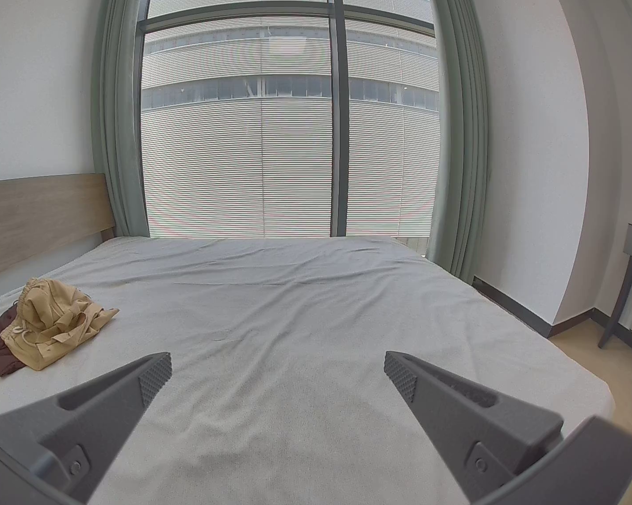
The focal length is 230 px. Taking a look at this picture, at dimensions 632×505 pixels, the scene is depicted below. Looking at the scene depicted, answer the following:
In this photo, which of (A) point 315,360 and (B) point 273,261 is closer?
(A) point 315,360

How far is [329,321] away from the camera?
2.052 feet

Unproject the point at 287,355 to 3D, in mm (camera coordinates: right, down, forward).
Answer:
(-58, 231, 487)

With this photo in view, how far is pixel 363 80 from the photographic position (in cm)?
129.9

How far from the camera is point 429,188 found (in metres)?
1.569

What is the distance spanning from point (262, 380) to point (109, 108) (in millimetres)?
1779

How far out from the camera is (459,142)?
136.3cm

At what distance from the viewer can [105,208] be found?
3.701 ft

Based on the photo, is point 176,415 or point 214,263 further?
point 214,263

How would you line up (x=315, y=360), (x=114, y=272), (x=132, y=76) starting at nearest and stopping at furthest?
(x=315, y=360) → (x=114, y=272) → (x=132, y=76)

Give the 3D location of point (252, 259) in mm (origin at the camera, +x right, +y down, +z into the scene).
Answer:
(-297, 33, 1055)

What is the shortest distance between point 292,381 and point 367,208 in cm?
131.5

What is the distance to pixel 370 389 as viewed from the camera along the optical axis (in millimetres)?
409

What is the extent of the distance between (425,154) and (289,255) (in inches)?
47.34

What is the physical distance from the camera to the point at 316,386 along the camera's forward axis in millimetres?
413

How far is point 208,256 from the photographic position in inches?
41.10

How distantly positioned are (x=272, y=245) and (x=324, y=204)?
54.7 cm

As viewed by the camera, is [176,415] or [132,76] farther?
[132,76]

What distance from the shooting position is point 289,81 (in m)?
1.308

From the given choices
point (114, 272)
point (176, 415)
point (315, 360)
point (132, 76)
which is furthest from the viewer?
point (132, 76)

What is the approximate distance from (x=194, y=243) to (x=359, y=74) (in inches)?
60.50

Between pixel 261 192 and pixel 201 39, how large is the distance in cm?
122.8

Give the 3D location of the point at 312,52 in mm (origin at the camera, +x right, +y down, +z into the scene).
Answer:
(26, -1378, 1269)
